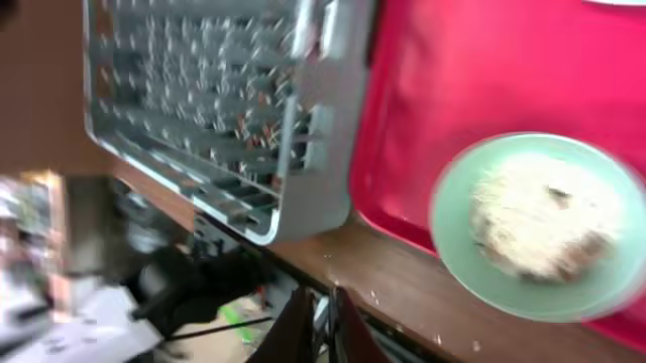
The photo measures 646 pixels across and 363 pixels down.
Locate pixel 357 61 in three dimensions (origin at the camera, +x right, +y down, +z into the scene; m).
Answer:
(0.034, -0.107, 0.292)

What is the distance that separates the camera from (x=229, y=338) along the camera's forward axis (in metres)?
0.416

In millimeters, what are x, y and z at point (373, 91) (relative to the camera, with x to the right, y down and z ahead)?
(50, -83, 304)

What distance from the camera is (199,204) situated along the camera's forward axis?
14.01 inches

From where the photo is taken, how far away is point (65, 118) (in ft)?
2.197

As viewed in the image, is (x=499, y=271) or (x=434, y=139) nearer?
(x=499, y=271)

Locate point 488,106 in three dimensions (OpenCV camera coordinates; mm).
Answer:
(132, -58, 256)

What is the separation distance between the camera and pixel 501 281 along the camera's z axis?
241mm

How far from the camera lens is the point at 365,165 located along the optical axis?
32.6cm

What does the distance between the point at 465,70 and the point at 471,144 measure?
0.198 feet

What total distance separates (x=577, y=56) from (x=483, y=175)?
9.9cm

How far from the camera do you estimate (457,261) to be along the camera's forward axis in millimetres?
252

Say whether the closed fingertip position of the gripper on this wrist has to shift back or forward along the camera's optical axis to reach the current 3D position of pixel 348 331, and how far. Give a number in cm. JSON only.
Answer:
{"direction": "back", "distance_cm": 2.9}

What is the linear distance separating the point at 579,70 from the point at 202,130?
0.419 m

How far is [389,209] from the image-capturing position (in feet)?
1.051

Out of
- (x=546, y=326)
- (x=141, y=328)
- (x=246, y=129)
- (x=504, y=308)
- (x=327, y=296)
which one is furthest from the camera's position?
(x=246, y=129)

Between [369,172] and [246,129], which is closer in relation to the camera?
[369,172]

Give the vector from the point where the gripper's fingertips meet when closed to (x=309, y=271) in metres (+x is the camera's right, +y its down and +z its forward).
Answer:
(-0.013, 0.076, 0.304)

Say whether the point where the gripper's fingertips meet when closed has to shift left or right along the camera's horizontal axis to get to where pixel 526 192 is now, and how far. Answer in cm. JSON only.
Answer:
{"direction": "right", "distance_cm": 14.9}

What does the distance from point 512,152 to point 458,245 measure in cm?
8.0

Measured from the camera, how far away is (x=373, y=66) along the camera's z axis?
0.978ft

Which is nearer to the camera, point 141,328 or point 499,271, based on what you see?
point 499,271

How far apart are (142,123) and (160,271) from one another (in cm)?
28.9

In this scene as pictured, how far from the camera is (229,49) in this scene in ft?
1.404

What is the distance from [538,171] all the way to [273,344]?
0.237m

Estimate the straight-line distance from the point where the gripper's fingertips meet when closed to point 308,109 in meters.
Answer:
0.196

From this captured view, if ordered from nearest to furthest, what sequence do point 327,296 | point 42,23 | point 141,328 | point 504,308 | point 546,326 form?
point 504,308
point 546,326
point 141,328
point 327,296
point 42,23
